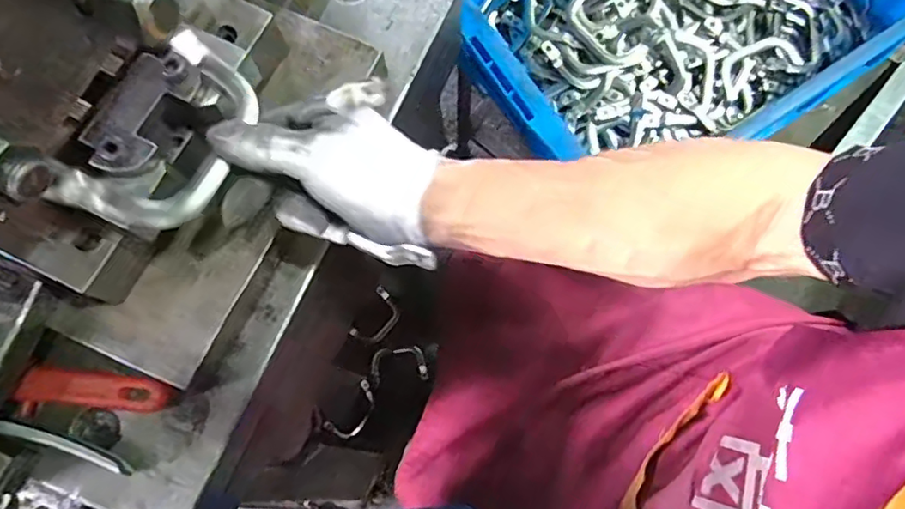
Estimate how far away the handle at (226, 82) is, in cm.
31.9
